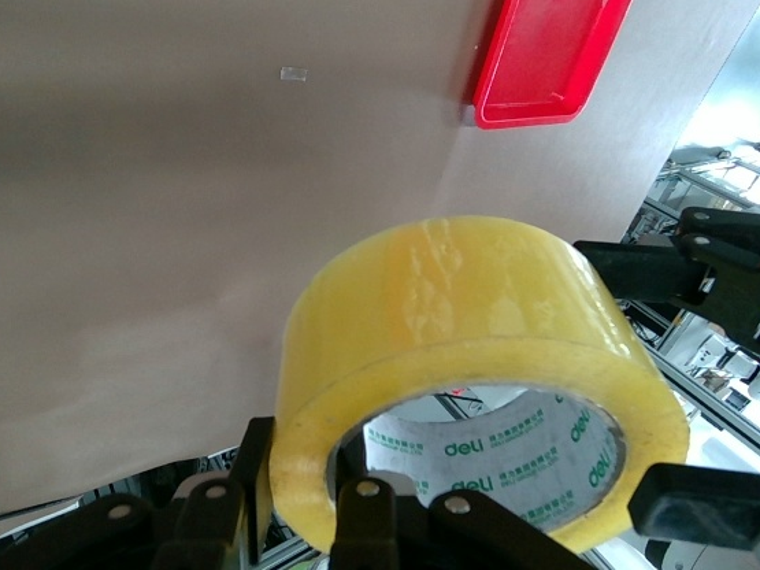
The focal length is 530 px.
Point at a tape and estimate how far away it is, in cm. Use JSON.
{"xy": [442, 303], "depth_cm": 13.1}
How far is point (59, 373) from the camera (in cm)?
61.3
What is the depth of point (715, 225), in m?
0.284
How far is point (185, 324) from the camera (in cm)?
68.5
